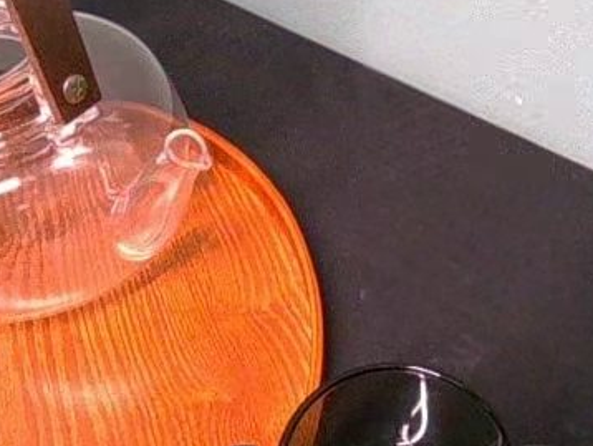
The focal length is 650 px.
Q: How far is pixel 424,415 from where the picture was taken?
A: around 7.5 in
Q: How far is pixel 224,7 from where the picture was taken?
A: around 18.4 in
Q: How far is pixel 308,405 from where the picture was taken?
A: around 7.3 in
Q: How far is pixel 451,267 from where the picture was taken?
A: around 11.3 in
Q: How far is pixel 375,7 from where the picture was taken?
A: around 14.8 in
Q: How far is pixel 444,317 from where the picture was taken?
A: around 10.6 in
